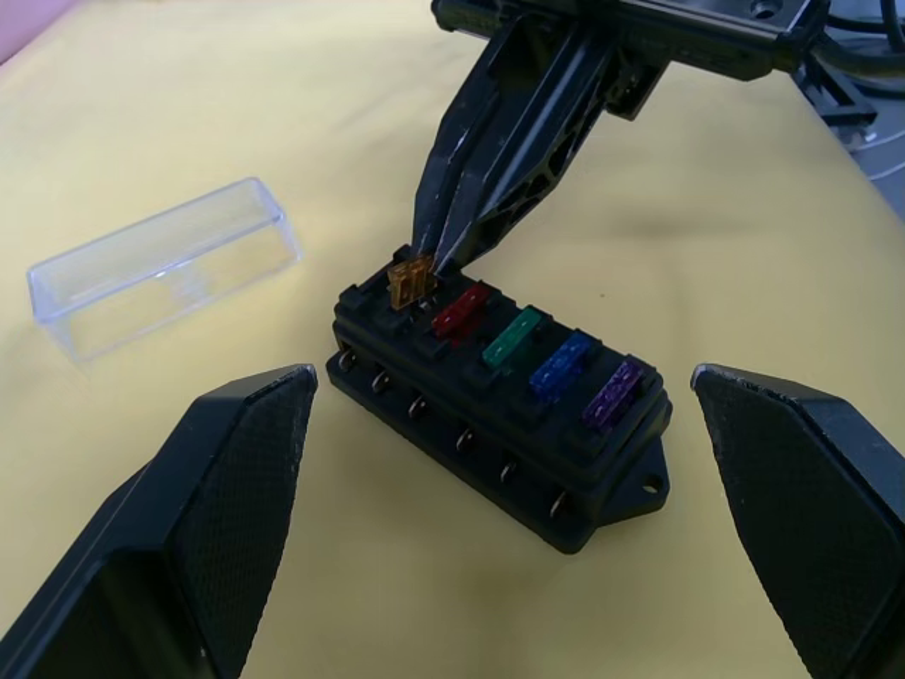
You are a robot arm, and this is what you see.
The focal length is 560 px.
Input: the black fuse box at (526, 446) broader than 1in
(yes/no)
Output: Yes
